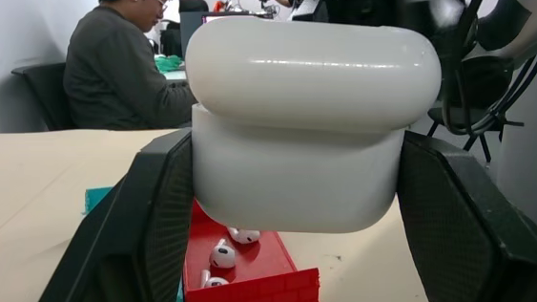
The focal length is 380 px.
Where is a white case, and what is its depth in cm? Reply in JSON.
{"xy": [312, 126], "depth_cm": 8.3}
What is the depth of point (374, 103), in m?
0.08
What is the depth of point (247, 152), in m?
0.09
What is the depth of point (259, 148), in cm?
8.6
